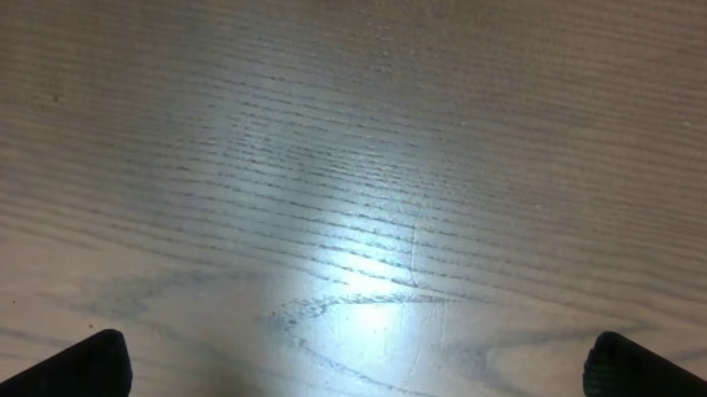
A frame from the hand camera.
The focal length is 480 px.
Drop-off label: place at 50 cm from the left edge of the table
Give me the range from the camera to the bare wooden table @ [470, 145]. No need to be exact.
22 centimeters
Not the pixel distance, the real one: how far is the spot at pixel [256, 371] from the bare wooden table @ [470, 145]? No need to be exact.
19 centimeters
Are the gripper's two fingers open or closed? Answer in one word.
Open
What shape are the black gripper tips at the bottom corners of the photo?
They are wedge-like, with a sloping upper edge and a blunt end.
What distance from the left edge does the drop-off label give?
The label gives 50 cm from the left edge.
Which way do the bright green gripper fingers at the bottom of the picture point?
The gripper fingers are black, not bright green, and they point inward toward each other.
